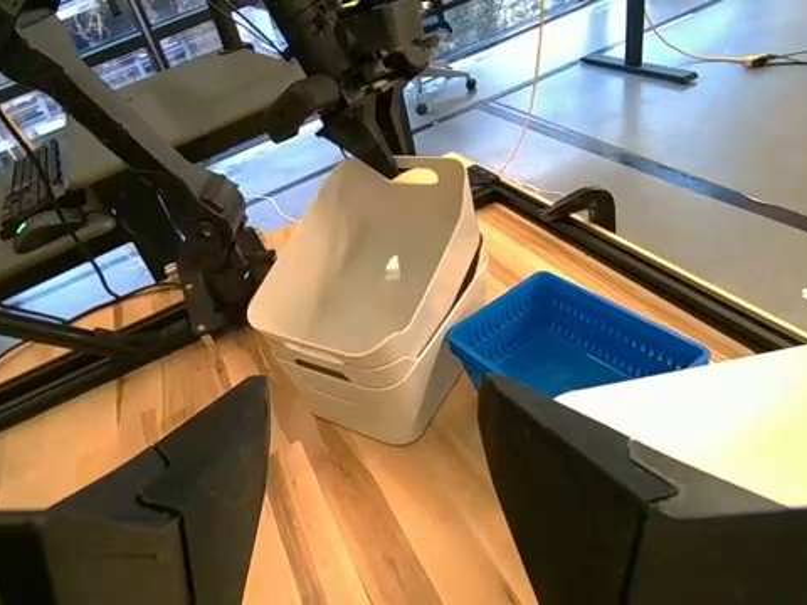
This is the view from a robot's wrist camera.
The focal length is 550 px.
Question: Suppose the arm on whichever side of the frame is closer handles the blue basket at <550, 336>. Is that the left-side arm?
Answer: no

Question: With pixel columns counted from the left edge, is the blue basket at <550, 336>'s column minus the centre column positive or negative?
Answer: positive

